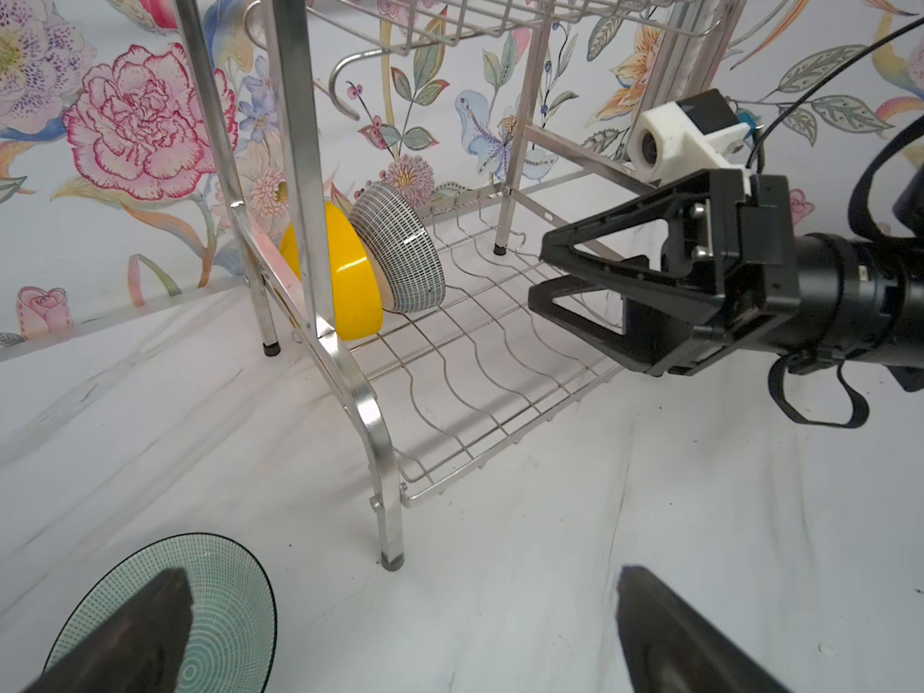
Determine which is closer to the fingertips between the pale green bowl at (218, 615) and the navy bowl at (398, 255).
[1] the navy bowl
[2] the pale green bowl
Answer:
[2] the pale green bowl
Work out how far left or right the yellow bowl at (351, 282) is from the claw.
[1] right 3.5 centimetres
[2] left 3.5 centimetres
Answer:
[2] left 3.5 centimetres
Distance of the dish rack at (300, 166) from the gripper fingertips?
[1] 27.9 centimetres
[2] 8.2 centimetres
[3] 15.1 centimetres
Answer:
[3] 15.1 centimetres
How far must the jaws travel forward to reach the level of the yellow bowl at (351, 282)?
[1] 12.0 centimetres
[2] 5.8 centimetres
[3] 24.5 centimetres
[4] 2.8 centimetres
Answer:
[3] 24.5 centimetres
